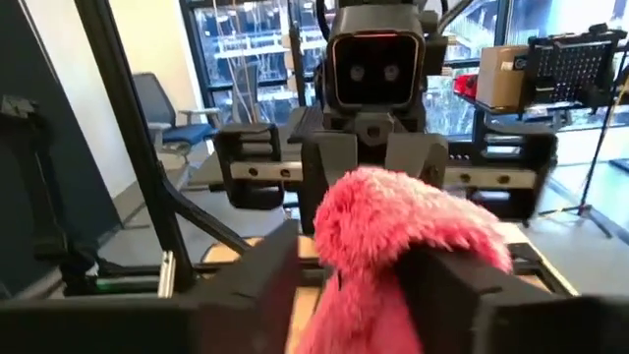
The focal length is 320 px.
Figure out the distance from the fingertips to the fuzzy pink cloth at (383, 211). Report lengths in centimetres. 2.2
